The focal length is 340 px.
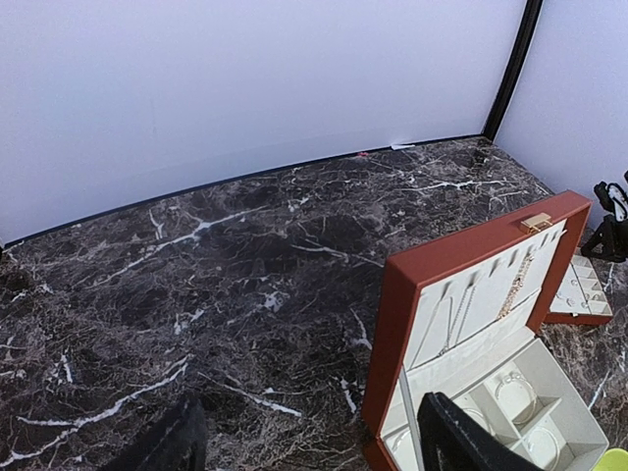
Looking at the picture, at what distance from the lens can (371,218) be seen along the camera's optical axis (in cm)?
51.8

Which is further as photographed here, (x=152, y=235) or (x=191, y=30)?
(x=152, y=235)

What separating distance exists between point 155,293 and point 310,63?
0.418 metres

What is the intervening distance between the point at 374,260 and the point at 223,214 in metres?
0.231

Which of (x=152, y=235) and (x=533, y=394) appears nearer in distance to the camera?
(x=533, y=394)

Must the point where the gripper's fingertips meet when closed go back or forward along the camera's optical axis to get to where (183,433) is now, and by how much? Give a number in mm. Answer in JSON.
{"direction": "back", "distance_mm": 18}

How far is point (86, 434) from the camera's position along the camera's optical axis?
0.255 meters

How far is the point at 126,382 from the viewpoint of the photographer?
0.305 m

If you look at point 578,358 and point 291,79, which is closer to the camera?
point 578,358

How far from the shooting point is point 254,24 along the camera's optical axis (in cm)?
41.3

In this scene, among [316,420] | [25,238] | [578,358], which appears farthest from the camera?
[25,238]

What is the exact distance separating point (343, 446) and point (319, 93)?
20.57 inches

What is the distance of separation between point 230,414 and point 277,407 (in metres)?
0.048

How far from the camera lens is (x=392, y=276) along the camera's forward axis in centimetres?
17.3

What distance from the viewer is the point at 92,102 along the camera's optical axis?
37.8 centimetres

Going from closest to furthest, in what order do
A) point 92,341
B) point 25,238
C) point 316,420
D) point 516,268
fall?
point 516,268 → point 316,420 → point 92,341 → point 25,238

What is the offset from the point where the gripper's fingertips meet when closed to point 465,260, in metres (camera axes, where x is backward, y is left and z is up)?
(-0.078, -0.085, 0.041)

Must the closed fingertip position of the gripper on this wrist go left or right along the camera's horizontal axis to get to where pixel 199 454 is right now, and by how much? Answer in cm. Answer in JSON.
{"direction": "left", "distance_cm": 3.4}

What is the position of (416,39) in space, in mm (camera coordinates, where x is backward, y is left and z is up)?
(-544, -211, 376)

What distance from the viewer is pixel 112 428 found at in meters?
0.266

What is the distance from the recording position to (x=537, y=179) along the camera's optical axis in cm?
67.7

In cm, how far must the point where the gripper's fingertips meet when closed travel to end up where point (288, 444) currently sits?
24.1

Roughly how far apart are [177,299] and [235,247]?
109 millimetres

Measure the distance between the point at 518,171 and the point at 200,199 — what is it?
27.77 inches

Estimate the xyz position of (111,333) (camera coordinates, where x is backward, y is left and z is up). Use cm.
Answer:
(-34.1, 22.9, -11.3)

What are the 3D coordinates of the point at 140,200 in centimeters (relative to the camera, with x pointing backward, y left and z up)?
(-52.3, 27.9, 6.1)

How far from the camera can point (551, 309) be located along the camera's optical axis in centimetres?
38.6
